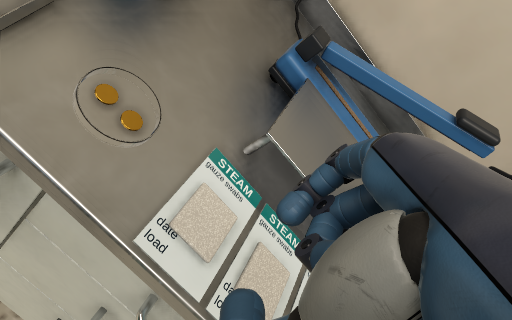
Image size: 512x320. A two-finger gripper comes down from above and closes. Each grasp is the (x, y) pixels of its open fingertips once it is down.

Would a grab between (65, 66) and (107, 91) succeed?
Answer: Yes

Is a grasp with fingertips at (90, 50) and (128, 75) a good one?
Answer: No

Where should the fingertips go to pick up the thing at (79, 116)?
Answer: [[141, 125], [161, 140]]

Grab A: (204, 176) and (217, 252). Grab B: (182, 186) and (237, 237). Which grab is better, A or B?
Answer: B

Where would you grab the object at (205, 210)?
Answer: [[182, 193], [232, 238]]

